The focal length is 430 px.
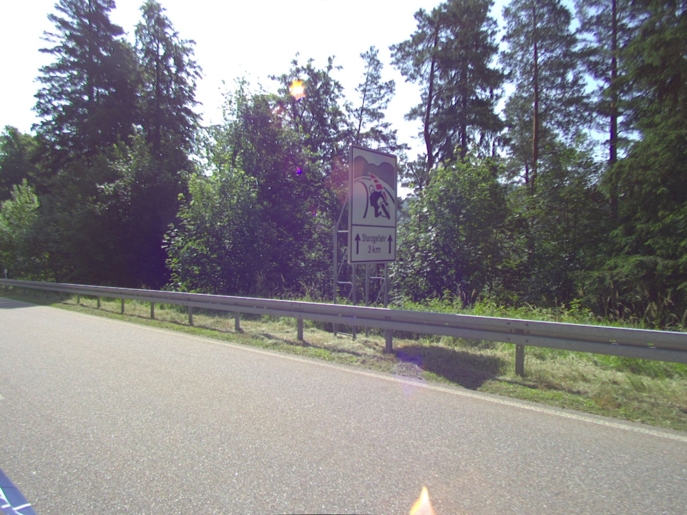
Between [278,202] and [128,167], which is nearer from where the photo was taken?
[278,202]

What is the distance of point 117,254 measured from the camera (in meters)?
23.4

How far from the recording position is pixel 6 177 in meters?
62.0

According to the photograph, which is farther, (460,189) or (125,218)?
(125,218)

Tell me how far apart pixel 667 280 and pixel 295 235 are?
15035mm

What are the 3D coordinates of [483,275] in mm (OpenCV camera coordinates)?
(4462, 565, 13875)

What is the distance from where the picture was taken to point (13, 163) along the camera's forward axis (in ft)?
200

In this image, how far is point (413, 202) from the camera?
49.7 meters

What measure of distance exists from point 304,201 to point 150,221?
8.47 metres

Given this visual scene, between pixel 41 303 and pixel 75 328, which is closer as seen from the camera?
pixel 75 328

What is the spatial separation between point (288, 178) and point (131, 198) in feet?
30.1

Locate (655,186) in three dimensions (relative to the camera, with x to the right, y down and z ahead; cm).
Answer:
(842, -188, 1190)

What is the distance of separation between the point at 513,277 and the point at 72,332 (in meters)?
12.3

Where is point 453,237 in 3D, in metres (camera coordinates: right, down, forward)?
(3.73, -0.65, 14.69)

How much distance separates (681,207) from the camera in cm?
1205

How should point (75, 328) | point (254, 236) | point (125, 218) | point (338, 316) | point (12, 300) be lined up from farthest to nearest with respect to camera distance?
point (125, 218), point (12, 300), point (254, 236), point (75, 328), point (338, 316)

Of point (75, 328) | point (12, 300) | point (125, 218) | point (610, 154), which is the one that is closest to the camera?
point (75, 328)

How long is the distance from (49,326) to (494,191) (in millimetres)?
13065

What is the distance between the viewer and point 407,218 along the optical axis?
5004 cm

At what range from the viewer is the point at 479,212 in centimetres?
1393

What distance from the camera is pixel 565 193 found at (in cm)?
1898

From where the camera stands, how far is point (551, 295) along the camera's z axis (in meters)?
19.1

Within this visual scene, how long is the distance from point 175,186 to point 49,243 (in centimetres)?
930
